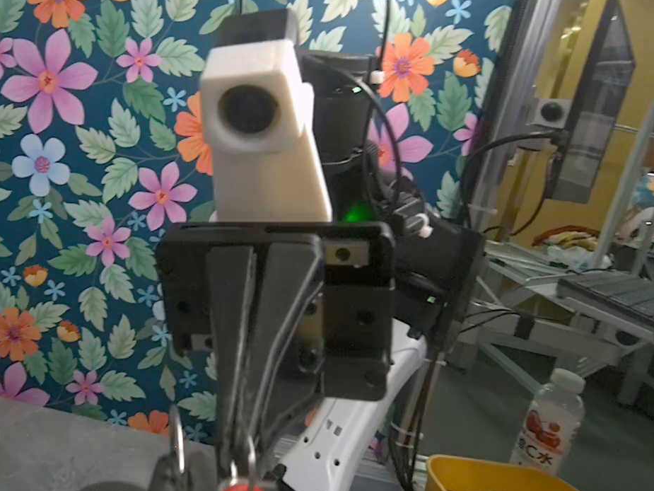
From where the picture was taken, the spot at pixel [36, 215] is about 0.648 metres away.
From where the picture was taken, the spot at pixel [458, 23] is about 0.737 metres away.
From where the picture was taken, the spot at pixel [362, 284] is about 0.219 metres away.
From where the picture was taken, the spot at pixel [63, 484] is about 0.550 metres away.
